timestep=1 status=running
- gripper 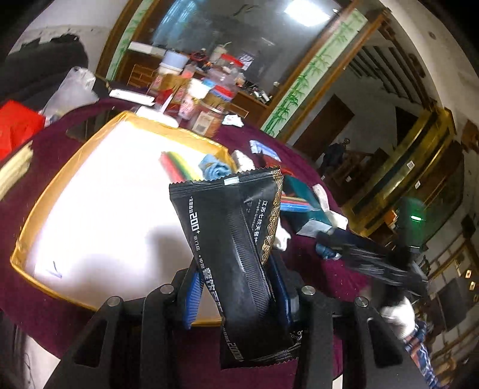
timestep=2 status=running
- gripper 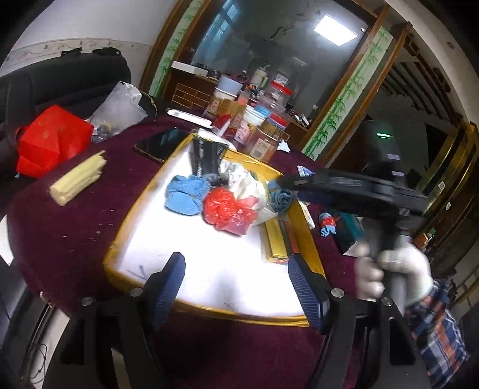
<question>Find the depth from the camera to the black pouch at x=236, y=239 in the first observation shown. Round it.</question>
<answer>9 cm</answer>
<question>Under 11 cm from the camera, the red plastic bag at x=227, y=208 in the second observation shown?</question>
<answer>no</answer>
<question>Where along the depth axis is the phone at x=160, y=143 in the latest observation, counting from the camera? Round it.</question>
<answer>33 cm</answer>
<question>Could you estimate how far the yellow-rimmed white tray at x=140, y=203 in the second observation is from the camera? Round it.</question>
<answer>17 cm</answer>
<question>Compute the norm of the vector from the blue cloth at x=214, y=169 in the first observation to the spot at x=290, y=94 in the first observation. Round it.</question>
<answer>136 cm</answer>
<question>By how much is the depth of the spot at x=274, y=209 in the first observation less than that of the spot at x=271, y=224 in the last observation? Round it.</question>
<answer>18 cm</answer>
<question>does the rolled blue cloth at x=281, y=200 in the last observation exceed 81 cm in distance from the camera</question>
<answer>no</answer>
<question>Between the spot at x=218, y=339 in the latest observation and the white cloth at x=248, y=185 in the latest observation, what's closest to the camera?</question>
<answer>the spot at x=218, y=339 in the latest observation</answer>
